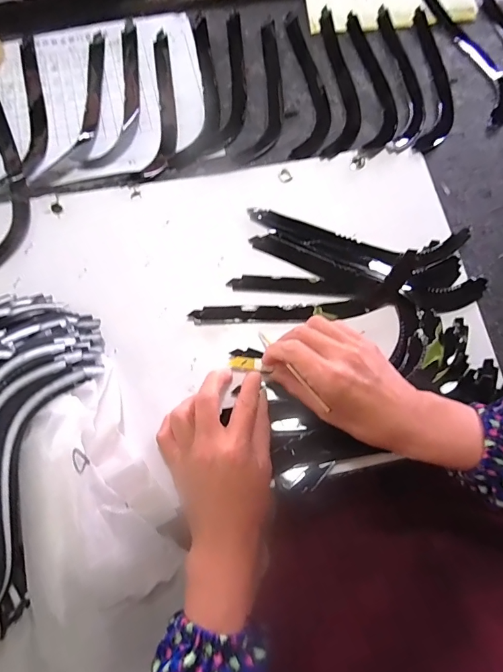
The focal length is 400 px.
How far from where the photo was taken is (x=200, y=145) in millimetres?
439

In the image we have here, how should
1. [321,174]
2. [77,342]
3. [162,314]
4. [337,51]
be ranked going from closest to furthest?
1. [77,342]
2. [162,314]
3. [321,174]
4. [337,51]

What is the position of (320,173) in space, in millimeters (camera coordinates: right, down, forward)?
(75, -176, 430)

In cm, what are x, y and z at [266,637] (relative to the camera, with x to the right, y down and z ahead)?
(1.5, 31.1, 41.1)

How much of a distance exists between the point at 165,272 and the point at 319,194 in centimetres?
18.2

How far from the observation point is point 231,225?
1.344 feet

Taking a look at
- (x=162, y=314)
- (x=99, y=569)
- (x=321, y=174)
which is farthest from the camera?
(x=321, y=174)

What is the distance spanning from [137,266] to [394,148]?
11.95 inches

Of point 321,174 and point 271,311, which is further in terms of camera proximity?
point 321,174

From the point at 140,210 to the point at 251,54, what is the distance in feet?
0.818

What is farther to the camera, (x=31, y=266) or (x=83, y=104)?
(x=83, y=104)

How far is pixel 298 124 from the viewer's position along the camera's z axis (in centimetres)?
45.2

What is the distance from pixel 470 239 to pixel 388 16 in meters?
0.321

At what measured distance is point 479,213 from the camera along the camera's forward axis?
16.59 inches

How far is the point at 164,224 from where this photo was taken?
0.409 metres

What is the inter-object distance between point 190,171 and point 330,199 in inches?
5.99

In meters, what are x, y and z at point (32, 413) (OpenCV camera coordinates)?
(-0.174, 0.062, 0.316)

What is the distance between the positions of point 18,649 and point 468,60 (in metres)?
0.768

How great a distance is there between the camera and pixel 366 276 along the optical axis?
15.05 inches

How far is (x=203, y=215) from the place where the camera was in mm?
412

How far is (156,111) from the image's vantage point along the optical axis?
451mm

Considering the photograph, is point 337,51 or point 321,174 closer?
point 321,174

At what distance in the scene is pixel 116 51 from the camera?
471 millimetres
